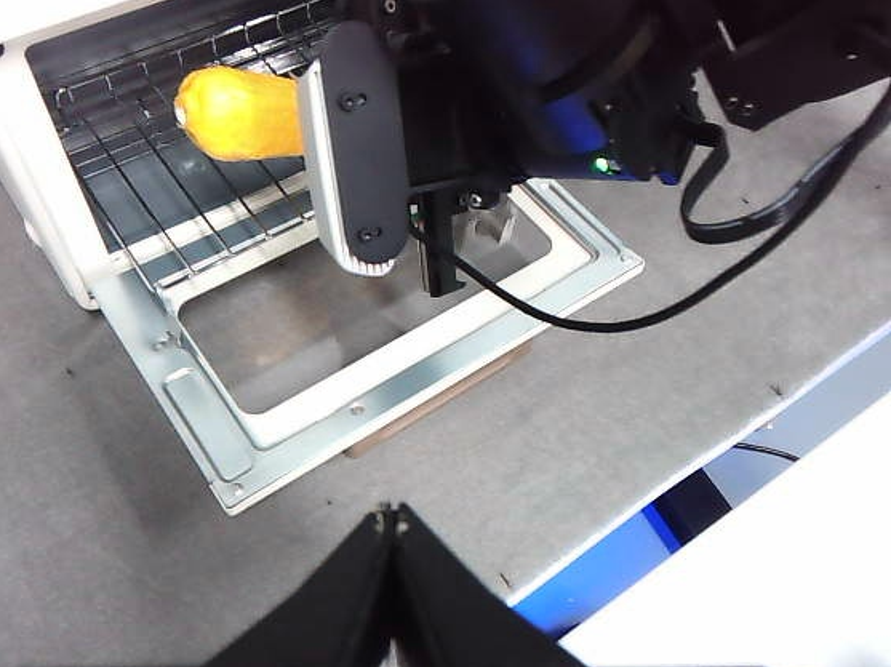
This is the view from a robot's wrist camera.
hmm, the corn seen at (235, 112)... left of my hand or right?
left
How far is it, along the gripper's heading, from the fingertips to the corn seen at (235, 112)? Answer in millimetres.
roughly 211 mm
